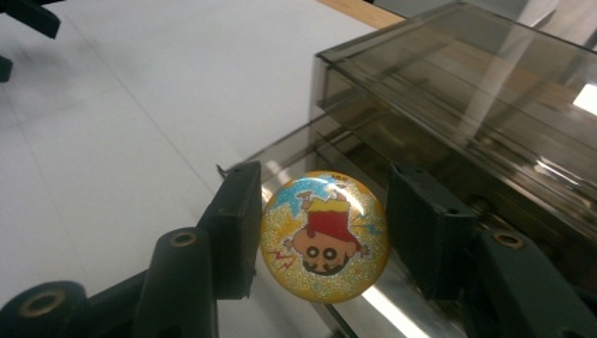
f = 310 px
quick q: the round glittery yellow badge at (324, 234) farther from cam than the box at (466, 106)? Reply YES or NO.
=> NO
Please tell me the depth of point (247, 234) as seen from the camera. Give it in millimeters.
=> 74 mm
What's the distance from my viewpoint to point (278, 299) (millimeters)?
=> 181 mm
